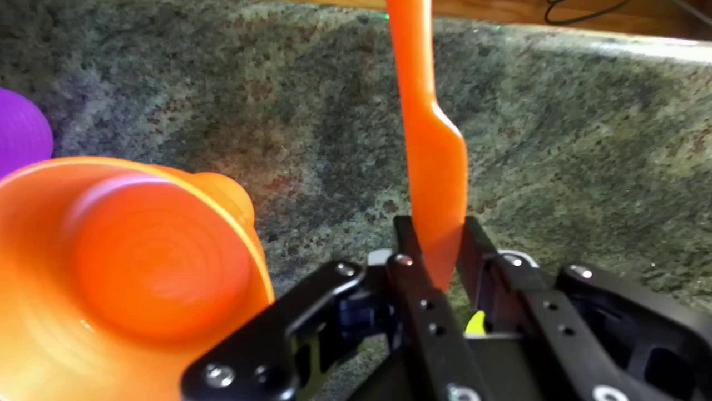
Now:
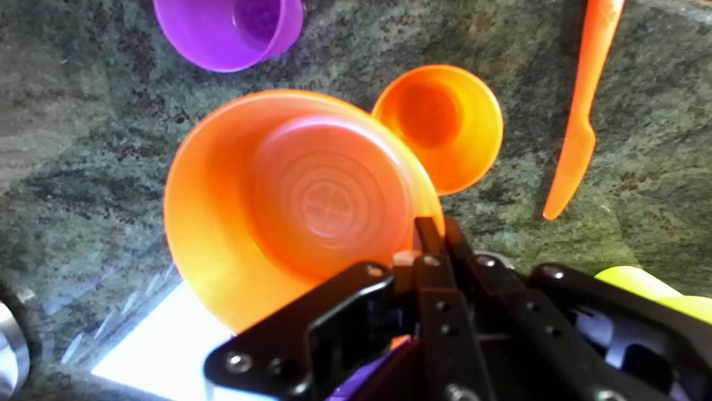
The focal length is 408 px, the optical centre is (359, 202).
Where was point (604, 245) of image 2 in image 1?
hidden
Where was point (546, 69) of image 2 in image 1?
[342, 123]
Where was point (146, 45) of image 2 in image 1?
out of view
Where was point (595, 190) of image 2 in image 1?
hidden
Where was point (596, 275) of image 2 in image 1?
[470, 319]
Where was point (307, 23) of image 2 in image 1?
[61, 133]
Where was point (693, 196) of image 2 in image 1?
[536, 214]
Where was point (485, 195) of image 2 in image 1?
hidden
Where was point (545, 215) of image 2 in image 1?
hidden
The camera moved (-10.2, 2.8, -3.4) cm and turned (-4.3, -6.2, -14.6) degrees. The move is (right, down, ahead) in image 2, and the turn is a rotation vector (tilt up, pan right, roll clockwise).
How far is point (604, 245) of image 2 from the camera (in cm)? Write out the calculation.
Match in image 1: hidden, so can't triangulate
Estimated depth ≈ 33.3 cm
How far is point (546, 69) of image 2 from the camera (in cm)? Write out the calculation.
Match in image 1: (342, 123)
Lens distortion: small
With the camera's turn undone = (342, 123) rotated by (4.3, 6.2, 14.6) degrees = (411, 94)
Shift in x = 411 - 546 = -135 px
Pixels from centre = 411 - 359 = 52 px
Depth = (focal length · move right - pixels from centre · move ahead) / shift = (408 · (-10.2) - 52 · (-3.4)) / (-135) = (-4161.6 - (-176.8)) / (-135) = -3984.8 / (-135) = 29.5 cm
